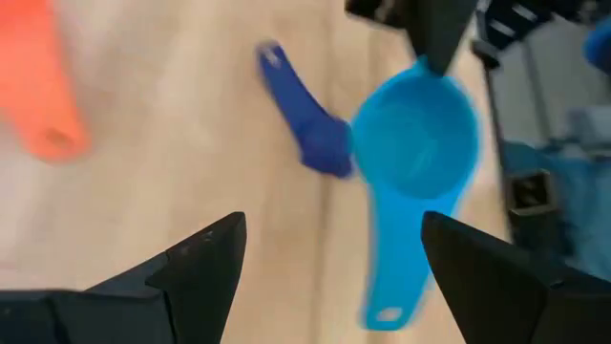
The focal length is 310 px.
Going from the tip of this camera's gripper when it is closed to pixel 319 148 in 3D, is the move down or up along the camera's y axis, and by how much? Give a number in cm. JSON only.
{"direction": "up", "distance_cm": 4.1}

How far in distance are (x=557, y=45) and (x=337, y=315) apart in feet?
8.451

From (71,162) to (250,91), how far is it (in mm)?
137

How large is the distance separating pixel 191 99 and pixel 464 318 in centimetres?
22.5

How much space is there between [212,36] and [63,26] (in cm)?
10.3

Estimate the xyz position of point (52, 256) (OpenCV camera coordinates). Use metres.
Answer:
(-0.147, 0.047, 0.175)

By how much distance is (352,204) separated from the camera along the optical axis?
10.60 inches

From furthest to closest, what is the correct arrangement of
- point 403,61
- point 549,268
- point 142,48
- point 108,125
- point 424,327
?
point 403,61, point 424,327, point 142,48, point 108,125, point 549,268

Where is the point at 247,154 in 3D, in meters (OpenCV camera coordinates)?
(-0.047, -0.016, 0.243)

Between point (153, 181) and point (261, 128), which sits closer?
point (153, 181)

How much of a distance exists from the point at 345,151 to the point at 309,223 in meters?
0.067

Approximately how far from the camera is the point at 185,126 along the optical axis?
23.0 cm

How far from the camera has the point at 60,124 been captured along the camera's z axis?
0.190 meters

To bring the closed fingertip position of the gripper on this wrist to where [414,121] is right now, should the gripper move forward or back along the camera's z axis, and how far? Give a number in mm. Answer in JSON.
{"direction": "forward", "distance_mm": 58}

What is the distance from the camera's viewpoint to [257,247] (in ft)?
0.737

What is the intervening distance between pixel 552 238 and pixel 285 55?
323 mm

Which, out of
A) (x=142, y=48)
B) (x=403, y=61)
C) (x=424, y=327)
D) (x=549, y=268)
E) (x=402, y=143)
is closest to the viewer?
(x=549, y=268)

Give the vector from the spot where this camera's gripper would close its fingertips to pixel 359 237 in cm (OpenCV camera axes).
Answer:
(3.3, 3.4, 15.3)

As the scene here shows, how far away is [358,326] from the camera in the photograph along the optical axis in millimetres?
238

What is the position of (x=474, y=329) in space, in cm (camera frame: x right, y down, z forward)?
(4.3, 4.0, 7.9)

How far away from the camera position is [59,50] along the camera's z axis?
0.688 feet

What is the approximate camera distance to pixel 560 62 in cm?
193.9

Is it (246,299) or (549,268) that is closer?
(549,268)

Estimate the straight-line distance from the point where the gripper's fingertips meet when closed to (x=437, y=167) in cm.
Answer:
8.3

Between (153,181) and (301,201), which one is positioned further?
(301,201)

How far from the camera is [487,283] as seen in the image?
0.241ft

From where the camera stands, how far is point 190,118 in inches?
9.18
